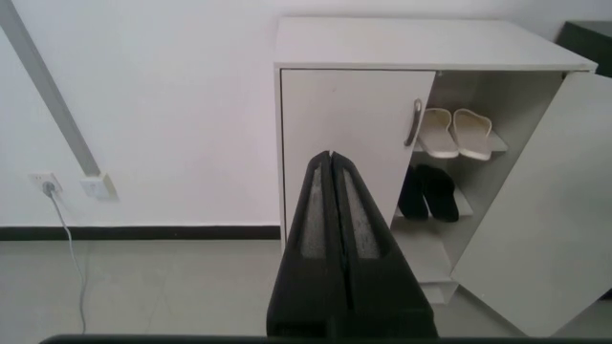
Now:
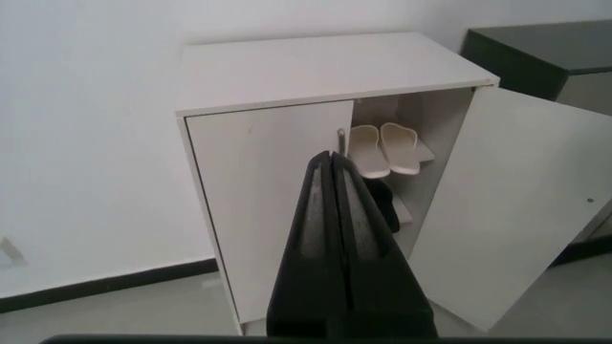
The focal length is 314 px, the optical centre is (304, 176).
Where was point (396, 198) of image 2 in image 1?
[457, 189]
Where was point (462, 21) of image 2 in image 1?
[558, 15]
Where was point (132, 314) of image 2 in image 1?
[193, 262]
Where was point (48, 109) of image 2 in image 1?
[158, 65]
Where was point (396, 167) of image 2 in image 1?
[465, 151]
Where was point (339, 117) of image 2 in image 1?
[419, 87]
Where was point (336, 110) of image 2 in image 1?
[417, 80]
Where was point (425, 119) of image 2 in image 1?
[501, 109]
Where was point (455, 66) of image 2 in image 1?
[546, 50]
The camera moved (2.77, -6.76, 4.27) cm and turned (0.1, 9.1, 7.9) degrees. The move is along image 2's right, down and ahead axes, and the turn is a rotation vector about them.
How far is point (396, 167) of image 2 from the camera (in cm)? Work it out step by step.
In image 1: (465, 151)
Lens distortion: small
Corrected for the turn = (465, 151) rotated by (-0.1, -9.1, -7.9) degrees = (402, 136)
Parallax in y = 136 - 167 = -31 px
Pixels from centre = 136 - 176 = -40 px
Depth = (focal length · move down - pixels from centre · move ahead) / parallax = (314 · (-6.76) - (-40) · 4.27) / (-31) = (-2122.64 - (-170.8)) / (-31) = -1951.84 / (-31) = 63.0 cm
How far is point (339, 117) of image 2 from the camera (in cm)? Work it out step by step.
In image 1: (419, 87)
Lens distortion: small
Corrected for the turn = (419, 87) rotated by (-0.1, -9.1, -7.9) degrees = (353, 80)
Parallax in y = 80 - 117 = -37 px
Pixels from centre = 80 - 176 = -96 px
Depth = (focal length · move down - pixels from centre · move ahead) / parallax = (314 · (-6.76) - (-96) · 4.27) / (-37) = (-2122.64 - (-409.92)) / (-37) = -1712.72 / (-37) = 46.3 cm
